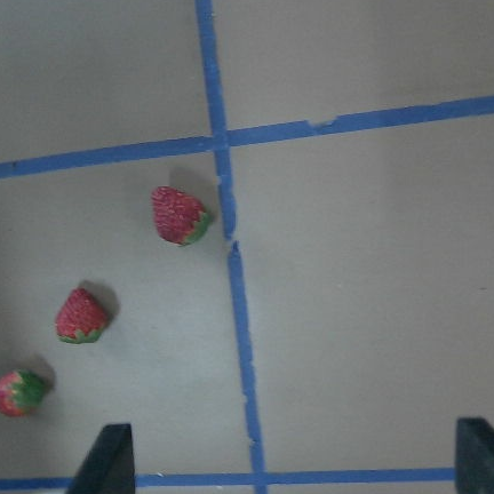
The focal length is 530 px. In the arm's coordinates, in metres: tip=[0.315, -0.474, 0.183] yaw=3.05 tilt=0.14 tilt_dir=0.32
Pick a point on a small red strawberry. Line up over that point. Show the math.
Small red strawberry: at (182, 217)
Going straight down, the gripper lands at: (308, 286)
Offset right in the image: about -0.073 m
Offset up in the image: about 0.049 m
Image right, in the arm's axes = (cos(yaw), sin(yaw)) = (cos(3.05), sin(3.05)) = (-0.996, 0.091)
Image up, in the arm's axes = (-sin(yaw), cos(yaw)) = (-0.091, -0.996)
Move = offset right * image right + offset up * image up = -0.073 * (-0.996, 0.091) + 0.049 * (-0.091, -0.996) = (0.068, -0.055) m
Target = tip + move = (0.315, -0.474) + (0.068, -0.055) = (0.383, -0.529) m
Length of the move = sqrt(0.068^2 + (-0.055)^2) = 0.087 m
Already lined up (within 0.02 m)? 0.087 >= 0.02, so no
